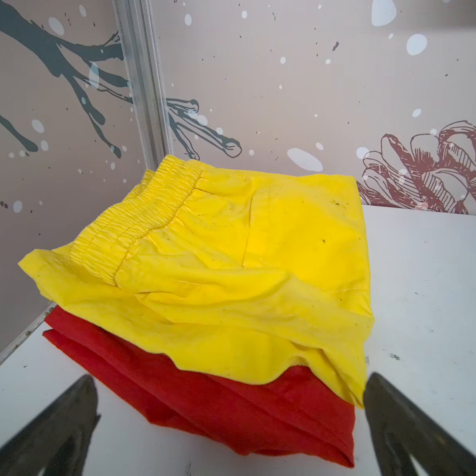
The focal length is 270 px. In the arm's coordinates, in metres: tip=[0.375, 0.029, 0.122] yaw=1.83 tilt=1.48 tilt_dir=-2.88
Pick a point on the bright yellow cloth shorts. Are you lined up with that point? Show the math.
Bright yellow cloth shorts: at (220, 270)
Where the gripper would land if lowered vertically: below the picture
Offset right in the picture ≈ -0.005 m
Offset up in the picture ≈ 0.122 m
Picture right, in the arm's axes = (cos(yaw), sin(yaw)) = (cos(1.83), sin(1.83)) = (-0.256, 0.967)
Picture up, in the arm's axes = (-sin(yaw), cos(yaw)) = (-0.967, -0.256)
Move = offset right · picture right + offset up · picture up = -0.005 · (-0.256, 0.967) + 0.122 · (-0.967, -0.256) = (-0.117, -0.036) m
New position = tip + move = (0.375, 0.029) + (-0.117, -0.036) = (0.258, -0.007) m
Length of the move = √((-0.117)² + (-0.036)²) = 0.122 m
Lined up (within 0.02 m)? 0.122 ≥ 0.02, so no
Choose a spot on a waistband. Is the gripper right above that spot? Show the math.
Waistband: at (151, 204)
Where the gripper would land if lowered vertically: below the picture
Offset right in the picture ≈ -0.081 m
Offset up in the picture ≈ 0.216 m
Picture right, in the arm's axes = (cos(yaw), sin(yaw)) = (cos(1.83), sin(1.83)) = (-0.256, 0.967)
Picture up, in the arm's axes = (-sin(yaw), cos(yaw)) = (-0.967, -0.256)
Move = offset right · picture right + offset up · picture up = -0.081 · (-0.256, 0.967) + 0.216 · (-0.967, -0.256) = (-0.188, -0.134) m
New position = tip + move = (0.375, 0.029) + (-0.188, -0.134) = (0.187, -0.105) m
Length of the move = √((-0.188)² + (-0.134)²) = 0.231 m
Lined up (within 0.02 m)? 0.231 ≥ 0.02, so no
